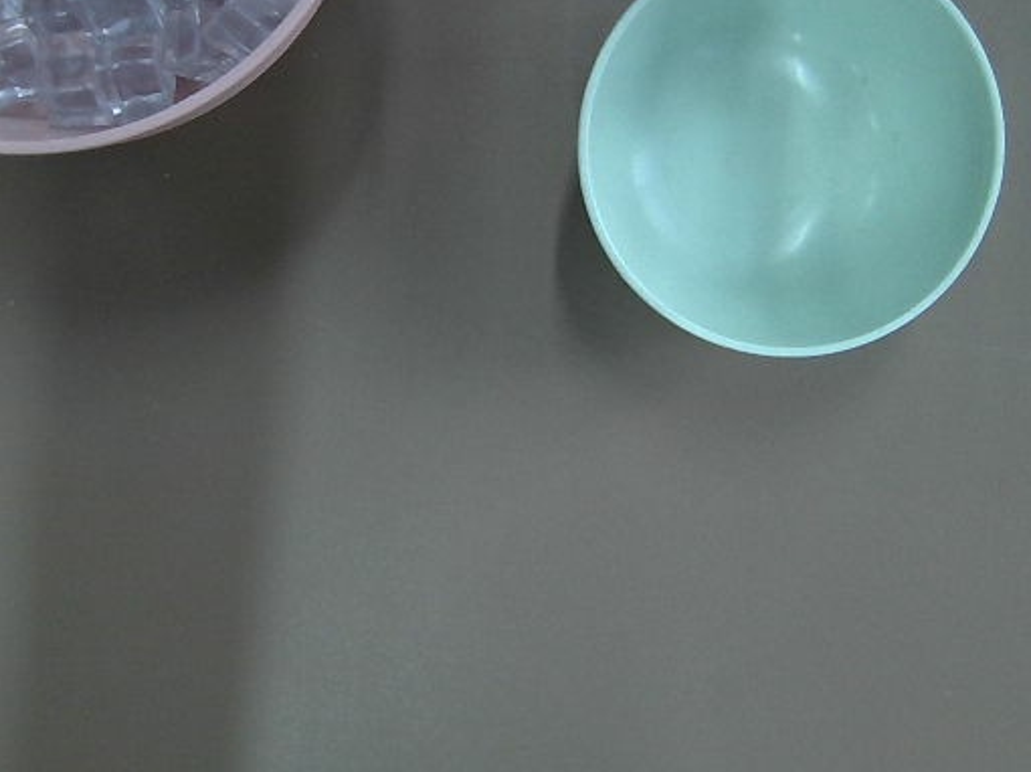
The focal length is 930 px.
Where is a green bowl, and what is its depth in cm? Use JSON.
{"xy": [793, 112], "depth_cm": 34.5}
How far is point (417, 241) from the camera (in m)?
0.35
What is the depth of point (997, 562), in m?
0.36
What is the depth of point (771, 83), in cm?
34.5
